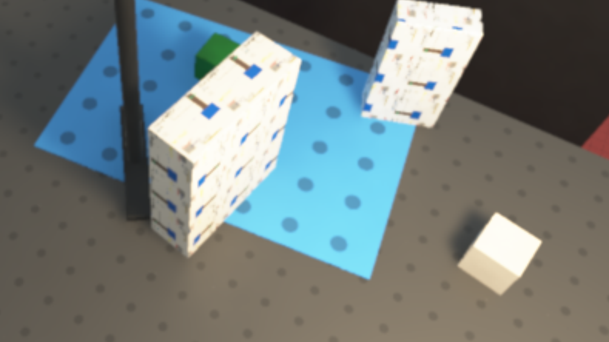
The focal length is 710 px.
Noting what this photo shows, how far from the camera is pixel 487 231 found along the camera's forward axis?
31.97 inches

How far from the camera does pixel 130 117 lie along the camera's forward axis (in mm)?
743

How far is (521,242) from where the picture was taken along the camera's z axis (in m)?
0.812

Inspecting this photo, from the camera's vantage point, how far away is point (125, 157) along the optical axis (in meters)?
0.826

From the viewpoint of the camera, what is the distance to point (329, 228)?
83.8 cm

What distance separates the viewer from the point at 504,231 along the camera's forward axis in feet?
2.676

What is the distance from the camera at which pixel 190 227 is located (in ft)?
2.378

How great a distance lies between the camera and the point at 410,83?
0.867 metres
